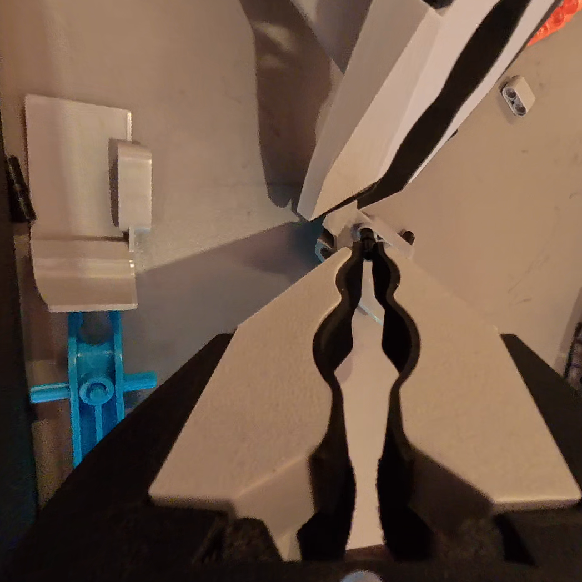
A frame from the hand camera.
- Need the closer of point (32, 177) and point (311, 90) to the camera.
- Point (32, 177)
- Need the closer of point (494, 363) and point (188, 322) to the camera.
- Point (494, 363)
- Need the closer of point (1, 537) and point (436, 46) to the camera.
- Point (436, 46)
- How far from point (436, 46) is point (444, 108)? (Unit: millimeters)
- ~42 mm
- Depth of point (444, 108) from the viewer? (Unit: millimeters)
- ~132 mm
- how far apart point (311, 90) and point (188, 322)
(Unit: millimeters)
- ~87 mm
